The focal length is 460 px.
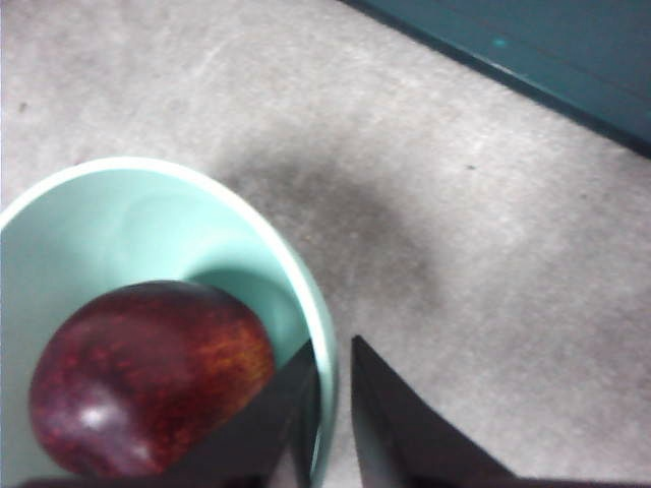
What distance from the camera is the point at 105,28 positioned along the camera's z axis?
198 mm

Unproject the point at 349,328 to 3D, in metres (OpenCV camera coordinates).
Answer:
(0.005, 0.030, 0.157)

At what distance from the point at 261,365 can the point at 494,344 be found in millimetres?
72

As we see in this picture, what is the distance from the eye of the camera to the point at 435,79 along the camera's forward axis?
156 mm

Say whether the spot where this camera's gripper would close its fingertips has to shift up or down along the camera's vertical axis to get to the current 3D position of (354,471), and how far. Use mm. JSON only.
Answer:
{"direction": "down", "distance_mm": 47}

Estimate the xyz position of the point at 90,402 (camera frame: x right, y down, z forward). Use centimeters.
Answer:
(-5.9, 3.9, 11.2)

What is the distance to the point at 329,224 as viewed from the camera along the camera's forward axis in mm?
163

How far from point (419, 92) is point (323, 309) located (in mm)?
86

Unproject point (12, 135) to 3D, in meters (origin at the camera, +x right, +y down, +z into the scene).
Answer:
(-0.146, -0.049, 0.209)

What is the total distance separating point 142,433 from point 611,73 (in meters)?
0.16

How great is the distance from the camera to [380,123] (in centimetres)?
16.0

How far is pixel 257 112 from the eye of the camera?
0.17 m

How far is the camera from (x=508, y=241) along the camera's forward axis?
145mm

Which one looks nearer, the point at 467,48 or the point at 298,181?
the point at 467,48

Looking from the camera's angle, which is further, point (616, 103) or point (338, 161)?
point (338, 161)

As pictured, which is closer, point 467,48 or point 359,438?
point 359,438

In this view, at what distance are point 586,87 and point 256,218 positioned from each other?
0.10 metres

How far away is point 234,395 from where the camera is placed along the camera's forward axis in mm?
126

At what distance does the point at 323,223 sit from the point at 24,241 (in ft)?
0.30

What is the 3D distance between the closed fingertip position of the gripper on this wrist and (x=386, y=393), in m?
0.04

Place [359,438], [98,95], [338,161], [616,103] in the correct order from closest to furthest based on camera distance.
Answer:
1. [359,438]
2. [616,103]
3. [338,161]
4. [98,95]

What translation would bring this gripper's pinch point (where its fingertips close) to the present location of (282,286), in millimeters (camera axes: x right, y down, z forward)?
(-18, -15, 29)

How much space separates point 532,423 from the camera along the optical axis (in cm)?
13.9

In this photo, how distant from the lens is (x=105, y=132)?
0.19 m

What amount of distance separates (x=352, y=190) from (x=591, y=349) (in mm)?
89

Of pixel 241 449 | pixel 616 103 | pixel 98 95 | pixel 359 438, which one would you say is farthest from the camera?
pixel 98 95

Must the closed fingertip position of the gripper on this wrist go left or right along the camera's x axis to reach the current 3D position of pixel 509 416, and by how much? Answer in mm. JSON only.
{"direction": "right", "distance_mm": 53}
